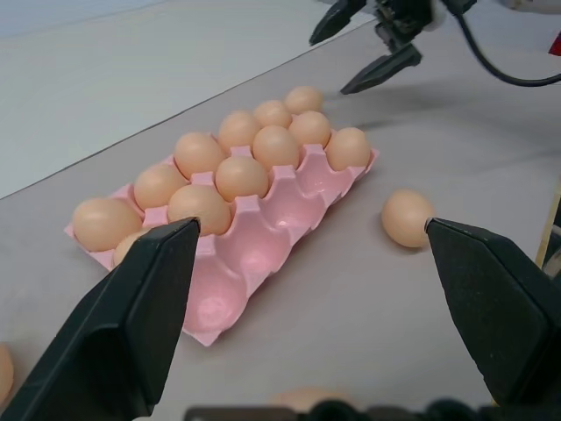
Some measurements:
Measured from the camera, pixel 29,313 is 212 mm away.
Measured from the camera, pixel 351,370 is 196 mm away.
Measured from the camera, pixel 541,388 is 63 mm away.
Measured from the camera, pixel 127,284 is 65 mm away.
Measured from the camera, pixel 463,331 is 84 mm away.
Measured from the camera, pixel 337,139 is 299 mm away.
